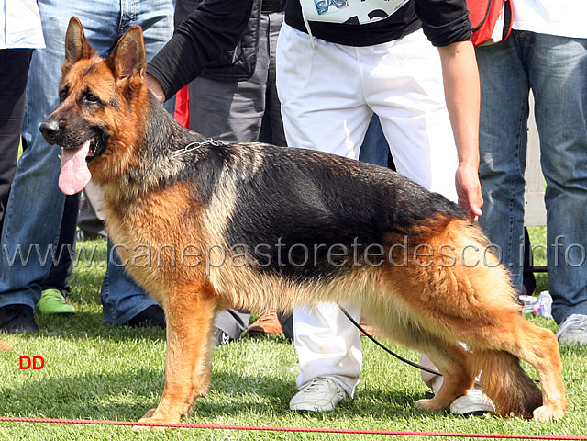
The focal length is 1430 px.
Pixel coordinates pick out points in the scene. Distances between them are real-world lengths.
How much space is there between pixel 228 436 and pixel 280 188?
1.12 metres

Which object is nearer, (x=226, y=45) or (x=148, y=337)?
(x=226, y=45)

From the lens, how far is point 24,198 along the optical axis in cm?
983

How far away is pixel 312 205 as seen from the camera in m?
6.23

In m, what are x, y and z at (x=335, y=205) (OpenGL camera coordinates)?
(0.18, 0.07, -6.17)

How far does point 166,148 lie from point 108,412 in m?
1.33

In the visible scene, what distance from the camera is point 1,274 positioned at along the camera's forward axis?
33.2ft

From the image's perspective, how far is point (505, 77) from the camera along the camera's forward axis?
934 centimetres

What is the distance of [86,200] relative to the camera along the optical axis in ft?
54.9

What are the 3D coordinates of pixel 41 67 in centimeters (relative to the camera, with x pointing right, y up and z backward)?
(-168, 102, -955)

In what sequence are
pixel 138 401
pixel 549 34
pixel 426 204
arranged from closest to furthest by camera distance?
pixel 426 204 → pixel 138 401 → pixel 549 34

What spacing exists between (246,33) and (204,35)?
160cm

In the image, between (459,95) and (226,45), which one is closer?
(459,95)

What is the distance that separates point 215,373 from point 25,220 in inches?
94.6

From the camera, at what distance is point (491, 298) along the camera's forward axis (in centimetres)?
597

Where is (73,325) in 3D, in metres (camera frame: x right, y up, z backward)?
(-1.58, -0.76, -10.30)

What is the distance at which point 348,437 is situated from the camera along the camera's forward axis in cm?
598

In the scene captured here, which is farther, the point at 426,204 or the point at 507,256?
the point at 507,256

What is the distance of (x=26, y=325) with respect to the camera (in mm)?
9695

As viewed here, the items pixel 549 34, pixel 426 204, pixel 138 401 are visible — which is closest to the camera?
pixel 426 204

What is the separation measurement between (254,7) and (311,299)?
9.69 feet

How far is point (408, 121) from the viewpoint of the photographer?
678cm

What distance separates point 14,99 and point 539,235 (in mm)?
8437
